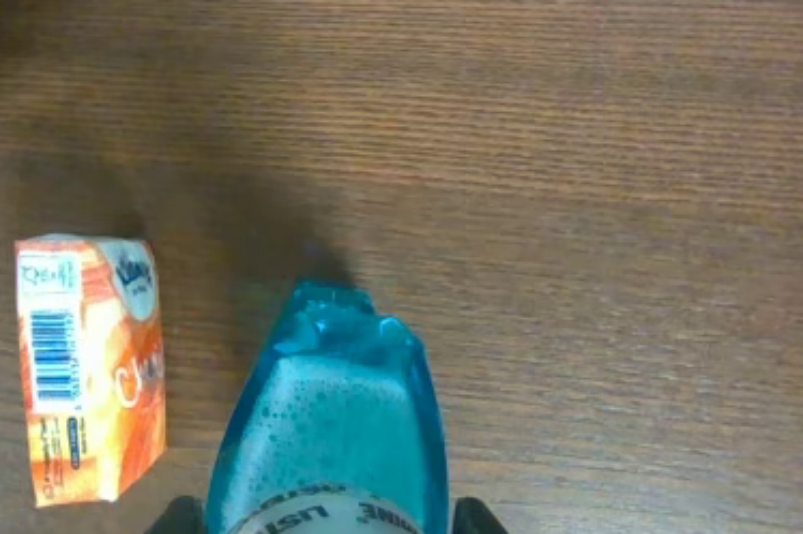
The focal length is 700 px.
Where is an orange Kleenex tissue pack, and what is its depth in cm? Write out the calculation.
Location: (93, 365)
Edges: (84, 238), (100, 497)
Apparent size = sqrt((100 - 84)**2 + (497 - 238)**2) = 259 px
Real size ~ 7.2 cm
Depth = focal length * real size / apparent size = 700 * 7.2 / 259 = 19.5 cm
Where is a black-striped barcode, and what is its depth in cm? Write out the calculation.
Location: (50, 322)
Edges: (52, 309), (59, 403)
Apparent size = sqrt((59 - 52)**2 + (403 - 309)**2) = 94 px
Real size ~ 2.6 cm
Depth = focal length * real size / apparent size = 700 * 2.6 / 94 = 19.4 cm
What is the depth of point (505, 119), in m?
0.23
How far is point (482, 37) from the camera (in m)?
0.23
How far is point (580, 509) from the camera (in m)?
0.23
